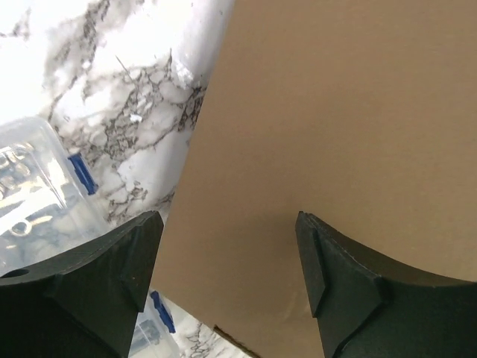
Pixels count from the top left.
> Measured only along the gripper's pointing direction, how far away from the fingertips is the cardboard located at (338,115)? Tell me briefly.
The cardboard is 4.7 centimeters ahead.
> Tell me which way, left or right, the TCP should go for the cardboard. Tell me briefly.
Right, I think.
